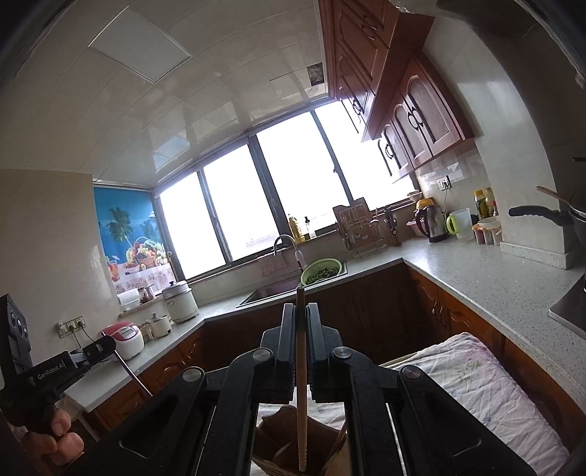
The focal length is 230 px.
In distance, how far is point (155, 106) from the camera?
3.417 feet

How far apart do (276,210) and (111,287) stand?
1620mm

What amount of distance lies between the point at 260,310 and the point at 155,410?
4.657 ft

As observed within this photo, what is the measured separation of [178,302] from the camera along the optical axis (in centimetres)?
157.9

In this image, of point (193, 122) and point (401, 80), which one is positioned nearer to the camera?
point (401, 80)

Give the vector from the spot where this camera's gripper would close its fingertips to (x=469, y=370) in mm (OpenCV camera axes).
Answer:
(357, 212, 189)

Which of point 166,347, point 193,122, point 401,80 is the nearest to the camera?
point 401,80

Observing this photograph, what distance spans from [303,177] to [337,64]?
108.2cm

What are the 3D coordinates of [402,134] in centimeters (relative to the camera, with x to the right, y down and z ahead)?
(61.9, -69.3, 110.0)

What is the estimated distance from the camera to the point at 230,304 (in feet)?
5.69

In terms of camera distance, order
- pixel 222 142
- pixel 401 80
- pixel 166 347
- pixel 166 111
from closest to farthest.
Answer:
pixel 401 80 < pixel 166 347 < pixel 166 111 < pixel 222 142

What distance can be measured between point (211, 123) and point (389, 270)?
1.80 metres

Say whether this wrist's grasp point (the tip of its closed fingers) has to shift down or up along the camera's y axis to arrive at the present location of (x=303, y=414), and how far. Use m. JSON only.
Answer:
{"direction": "down", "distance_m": 0.051}

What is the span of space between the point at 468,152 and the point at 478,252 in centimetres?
59.9

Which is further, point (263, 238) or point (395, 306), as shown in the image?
point (263, 238)

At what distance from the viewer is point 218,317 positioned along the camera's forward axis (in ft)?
4.87

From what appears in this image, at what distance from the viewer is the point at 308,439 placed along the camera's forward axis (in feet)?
0.74

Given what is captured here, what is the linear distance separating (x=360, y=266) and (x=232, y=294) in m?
1.26

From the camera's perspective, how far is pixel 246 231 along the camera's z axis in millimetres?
2188

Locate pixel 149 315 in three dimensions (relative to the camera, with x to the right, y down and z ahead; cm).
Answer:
(-126.6, 54.5, 156.6)

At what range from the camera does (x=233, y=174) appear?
2.14 m

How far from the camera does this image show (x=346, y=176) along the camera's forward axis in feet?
6.40

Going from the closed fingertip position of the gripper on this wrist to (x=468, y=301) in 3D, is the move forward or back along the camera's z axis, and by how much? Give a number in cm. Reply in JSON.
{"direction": "forward", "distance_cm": 36.0}

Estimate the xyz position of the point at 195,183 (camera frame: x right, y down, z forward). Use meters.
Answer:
(-1.122, -0.737, 2.208)

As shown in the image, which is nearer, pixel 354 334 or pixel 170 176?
pixel 354 334

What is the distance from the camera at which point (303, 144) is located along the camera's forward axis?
1988mm

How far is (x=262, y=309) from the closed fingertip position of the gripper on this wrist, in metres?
1.34
